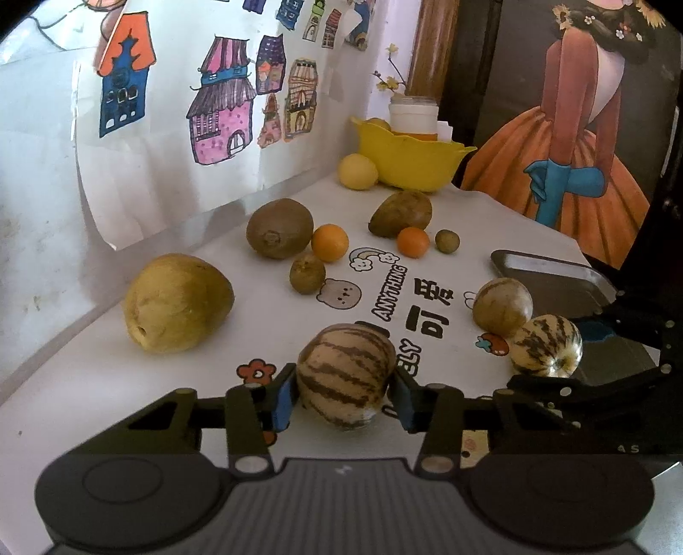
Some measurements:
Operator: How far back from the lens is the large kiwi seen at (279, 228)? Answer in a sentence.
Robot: Looking through the camera, the large kiwi seen at (279, 228) is about 24.7 centimetres away.
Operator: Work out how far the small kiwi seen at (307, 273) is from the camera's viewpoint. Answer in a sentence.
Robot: Relative to the camera, the small kiwi seen at (307, 273) sits at a depth of 22.9 centimetres.
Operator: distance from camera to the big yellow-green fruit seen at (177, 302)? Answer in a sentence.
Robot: Seen from the camera, the big yellow-green fruit seen at (177, 302) lies at a depth of 14.3 centimetres.
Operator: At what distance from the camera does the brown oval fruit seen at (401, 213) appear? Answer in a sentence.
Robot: Measured from the camera, the brown oval fruit seen at (401, 213) is 32.5 centimetres away.
